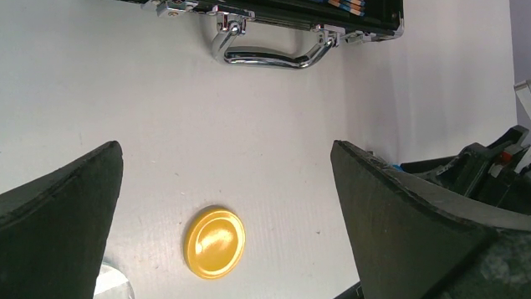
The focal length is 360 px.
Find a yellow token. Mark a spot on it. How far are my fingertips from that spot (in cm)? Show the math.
Where the fingertips would meet: at (227, 149), depth ≈ 14.9 cm
Yellow token: at (215, 238), depth ≈ 26.1 cm
Forward = object depth − fingertip depth = 26.1 − 14.9 = 11.2 cm
Right of the fingertips ≈ -1.0 cm
Down from the fingertips ≈ 7.8 cm
Straight-line distance = √(forward² + right² + down²) = √(11.2² + (-1.0)² + 7.8²) = 13.7 cm
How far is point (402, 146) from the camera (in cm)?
41.0
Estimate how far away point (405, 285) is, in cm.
8.8
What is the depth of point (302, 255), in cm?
31.6
